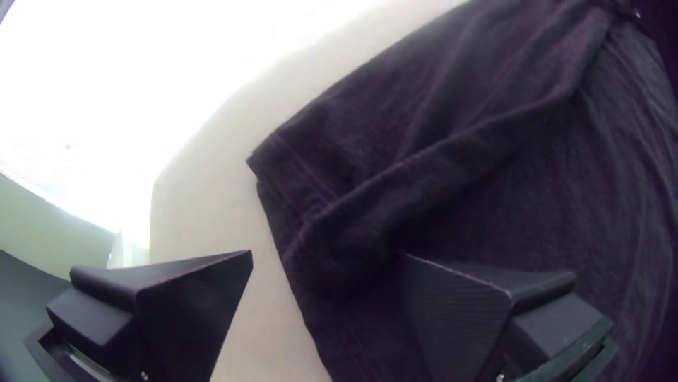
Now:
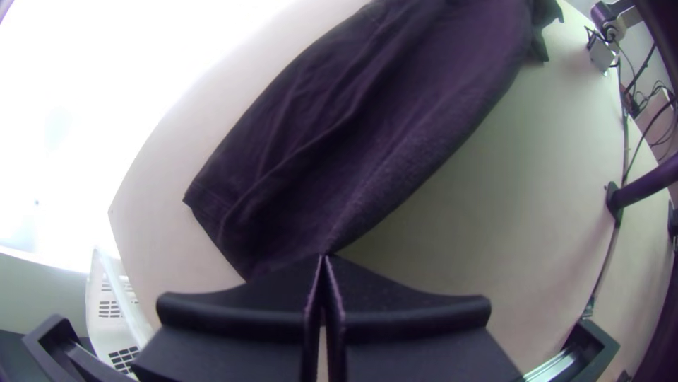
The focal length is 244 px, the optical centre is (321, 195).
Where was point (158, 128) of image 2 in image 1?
[245, 87]
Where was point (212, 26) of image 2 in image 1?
out of view
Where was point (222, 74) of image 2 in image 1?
[364, 25]
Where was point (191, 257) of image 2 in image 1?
[256, 337]
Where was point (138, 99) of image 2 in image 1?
[225, 48]
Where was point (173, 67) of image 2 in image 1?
[281, 17]
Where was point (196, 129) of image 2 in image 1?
[313, 95]
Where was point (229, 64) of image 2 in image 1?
[376, 15]
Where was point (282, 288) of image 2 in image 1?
on the gripper
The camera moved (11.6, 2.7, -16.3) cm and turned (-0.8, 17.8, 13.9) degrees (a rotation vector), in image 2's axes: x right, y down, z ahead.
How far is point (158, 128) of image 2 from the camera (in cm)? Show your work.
In image 1: (245, 87)
Lens distortion: too large to triangulate
Depth ≈ 40.9 cm
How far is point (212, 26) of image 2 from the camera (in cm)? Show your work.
In image 1: out of view, so can't triangulate
Depth ≈ 45.4 cm
